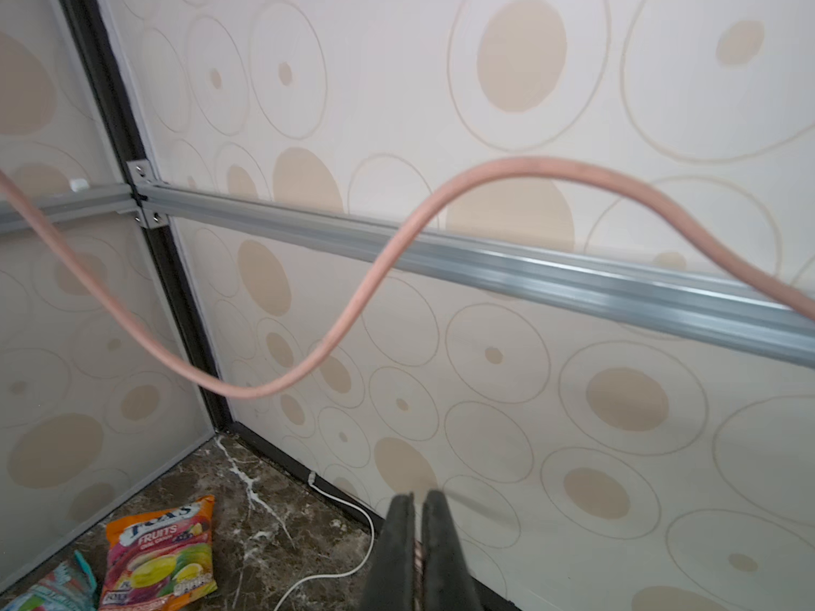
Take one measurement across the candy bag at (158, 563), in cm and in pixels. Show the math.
Physical size ≈ 13.1 cm
Edge pixels: (107, 565), (212, 562)
Size in pixels = sqrt((212 - 107)^2 + (565 - 562)^2) = 105 px
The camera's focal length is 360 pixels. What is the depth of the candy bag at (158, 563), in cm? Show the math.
Distance = focal length * physical size / size in pixels = 360 * 13.1 / 105 = 44.9 cm
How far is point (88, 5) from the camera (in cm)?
44.3
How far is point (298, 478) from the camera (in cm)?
62.0
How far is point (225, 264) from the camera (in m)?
0.535
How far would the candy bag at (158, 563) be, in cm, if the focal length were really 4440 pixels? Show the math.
Distance = focal length * physical size / size in pixels = 4440 * 13.1 / 105 = 553.9 cm
